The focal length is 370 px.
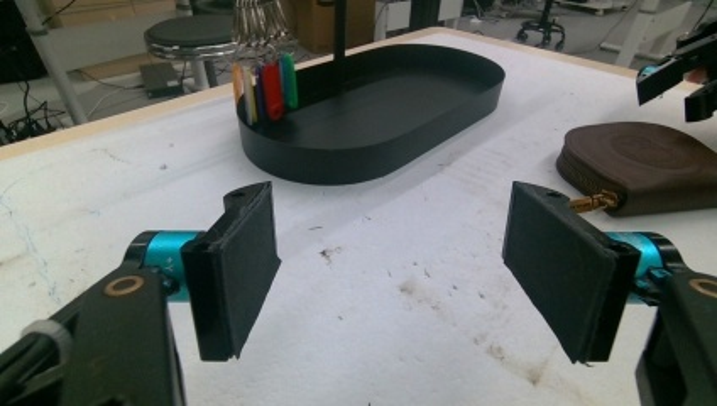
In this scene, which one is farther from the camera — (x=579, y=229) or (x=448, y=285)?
(x=448, y=285)

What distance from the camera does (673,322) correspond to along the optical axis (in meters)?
0.06

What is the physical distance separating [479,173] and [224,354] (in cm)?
24.6

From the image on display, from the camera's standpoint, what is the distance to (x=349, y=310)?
0.18m

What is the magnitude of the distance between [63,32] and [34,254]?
1583mm

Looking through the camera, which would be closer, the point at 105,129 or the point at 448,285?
the point at 448,285

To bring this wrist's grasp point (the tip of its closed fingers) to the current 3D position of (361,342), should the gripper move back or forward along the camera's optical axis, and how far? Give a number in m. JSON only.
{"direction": "forward", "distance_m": 0.053}

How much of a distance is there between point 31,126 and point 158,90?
551 mm

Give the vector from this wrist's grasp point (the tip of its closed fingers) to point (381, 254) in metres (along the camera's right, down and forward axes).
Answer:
(0.003, 0.024, 0.099)

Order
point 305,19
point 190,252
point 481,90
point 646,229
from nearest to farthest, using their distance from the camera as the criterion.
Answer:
point 190,252 → point 646,229 → point 481,90 → point 305,19

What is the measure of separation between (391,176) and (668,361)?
0.713 feet

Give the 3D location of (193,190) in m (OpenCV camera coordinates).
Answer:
(-0.113, -0.008, 0.253)

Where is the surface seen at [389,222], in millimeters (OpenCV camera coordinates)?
(21, 13, 233)

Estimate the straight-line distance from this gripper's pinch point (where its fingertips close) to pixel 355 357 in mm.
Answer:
79

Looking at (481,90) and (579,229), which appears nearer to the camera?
(579,229)

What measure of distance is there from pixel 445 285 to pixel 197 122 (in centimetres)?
26.8

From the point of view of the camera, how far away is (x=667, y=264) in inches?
2.98

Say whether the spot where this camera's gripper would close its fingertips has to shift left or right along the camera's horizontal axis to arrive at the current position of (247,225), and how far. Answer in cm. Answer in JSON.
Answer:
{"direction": "left", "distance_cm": 3.6}

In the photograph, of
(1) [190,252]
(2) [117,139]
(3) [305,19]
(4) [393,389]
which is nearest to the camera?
(1) [190,252]

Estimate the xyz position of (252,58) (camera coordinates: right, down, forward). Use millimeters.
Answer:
(-83, -114, 290)

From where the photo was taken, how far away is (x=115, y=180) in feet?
0.85

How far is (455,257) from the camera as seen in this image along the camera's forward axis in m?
0.21

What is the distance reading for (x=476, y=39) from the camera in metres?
0.64

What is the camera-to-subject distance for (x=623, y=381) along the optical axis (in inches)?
6.13

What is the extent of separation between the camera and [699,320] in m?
0.06

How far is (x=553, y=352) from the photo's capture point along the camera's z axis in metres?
0.17

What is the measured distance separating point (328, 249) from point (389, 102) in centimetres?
21.8
